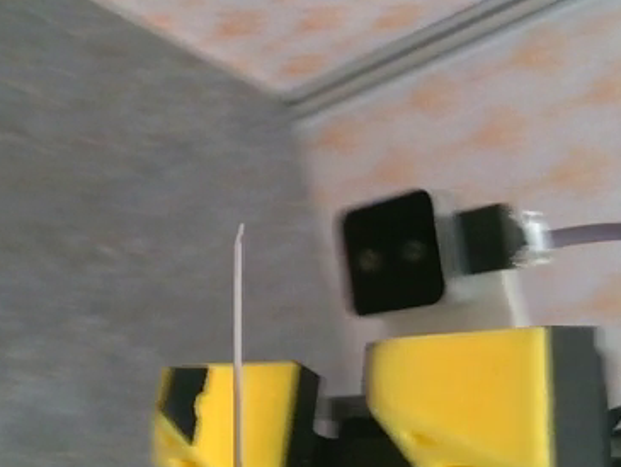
What distance separates the point at (467, 36) from the camera? Measure in cm. Roughly is fine.
The point at (467, 36) is at a depth of 80 cm.

Say the depth of the point at (412, 360). Measure in cm. Roughly is fine.
The distance between the camera and the point at (412, 360) comes out to 14 cm.

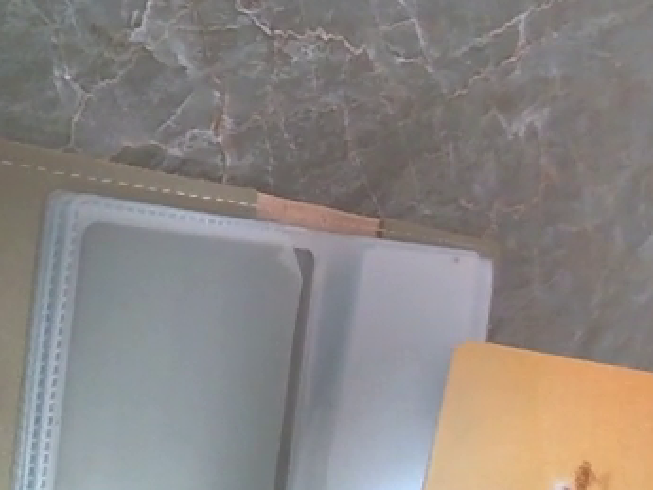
What distance separates the point at (360, 385) from the camera? Measure in cm. Roughly is fine.
The point at (360, 385) is at a depth of 18 cm.

Say the depth of the point at (237, 87). Measure in cm. Roughly is fine.
The distance between the camera and the point at (237, 87) comes out to 15 cm.

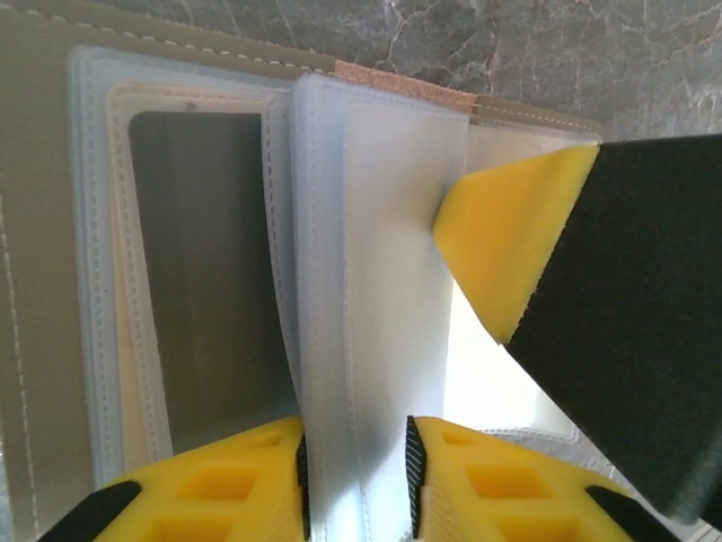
What distance separates the point at (580, 185) from the camera? Measure in cm. Roughly is fine.
The point at (580, 185) is at a depth of 7 cm.

Say the depth of the point at (385, 236). Measure in cm. Roughly is fine.
The distance between the camera and the point at (385, 236) comes out to 10 cm.

